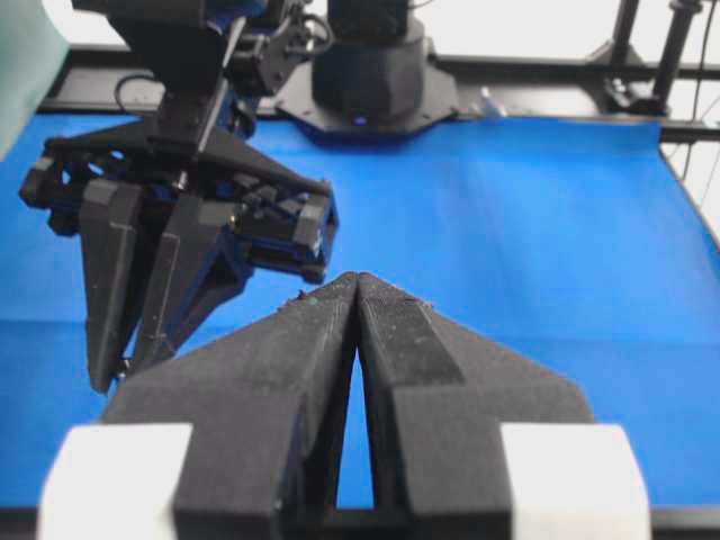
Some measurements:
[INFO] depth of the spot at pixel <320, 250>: 30 cm.
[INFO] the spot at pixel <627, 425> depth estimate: 45 cm.
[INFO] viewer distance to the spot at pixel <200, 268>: 27 cm.
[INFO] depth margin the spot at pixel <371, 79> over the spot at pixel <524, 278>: 16 cm.
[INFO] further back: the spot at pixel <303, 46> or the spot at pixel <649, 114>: The spot at pixel <649, 114>.
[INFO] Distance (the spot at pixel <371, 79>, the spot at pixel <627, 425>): 43 cm.
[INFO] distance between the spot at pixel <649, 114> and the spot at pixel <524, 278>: 35 cm.
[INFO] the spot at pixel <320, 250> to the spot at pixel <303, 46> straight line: 16 cm.
